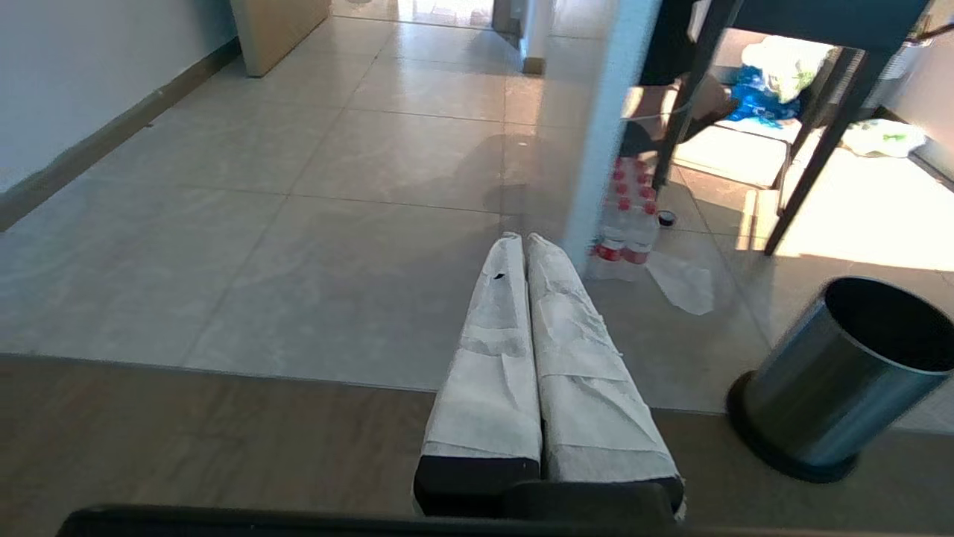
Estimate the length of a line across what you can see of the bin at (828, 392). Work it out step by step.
True size ≈ 36.8 cm
Opposite edges: (765, 461), (918, 298)
Apparent size = √((918 − 765)² + (461 − 298)²) = 224 px
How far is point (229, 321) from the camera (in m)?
1.024
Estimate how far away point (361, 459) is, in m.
0.830
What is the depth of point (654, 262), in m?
1.281
